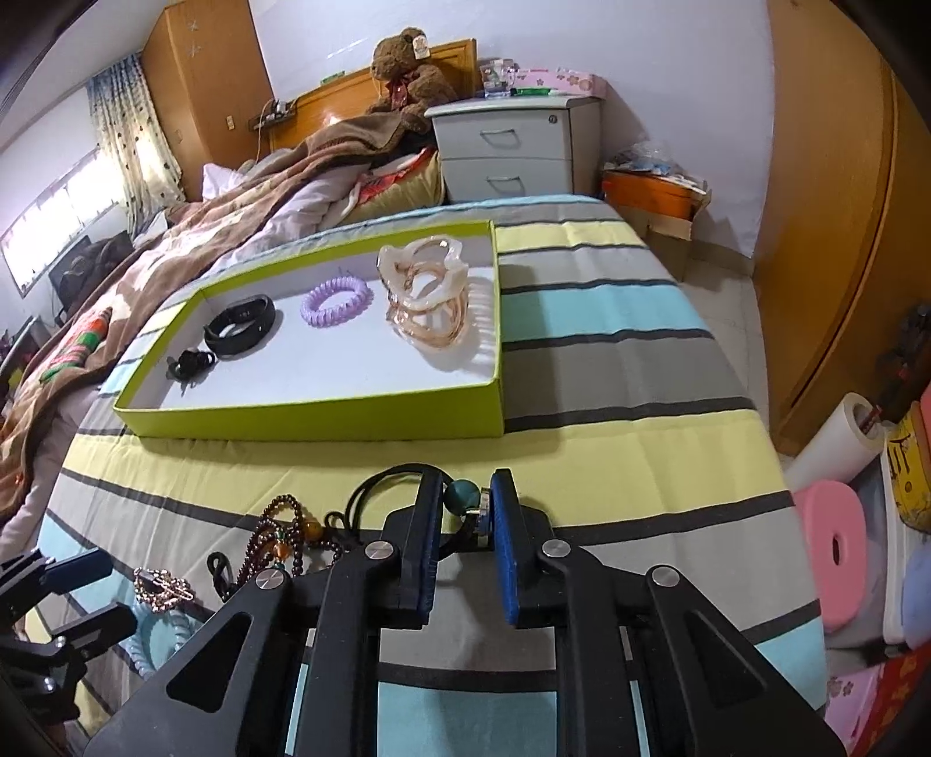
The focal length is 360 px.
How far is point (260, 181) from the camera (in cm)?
100.8
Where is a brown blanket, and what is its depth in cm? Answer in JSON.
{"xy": [224, 232], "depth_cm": 75.9}
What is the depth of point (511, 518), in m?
0.093
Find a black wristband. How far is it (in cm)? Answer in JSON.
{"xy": [240, 343], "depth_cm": 21.8}
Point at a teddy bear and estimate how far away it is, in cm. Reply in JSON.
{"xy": [418, 85], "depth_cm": 80.1}
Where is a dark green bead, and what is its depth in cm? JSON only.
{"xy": [460, 498], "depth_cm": 12.0}
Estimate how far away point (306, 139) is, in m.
0.973
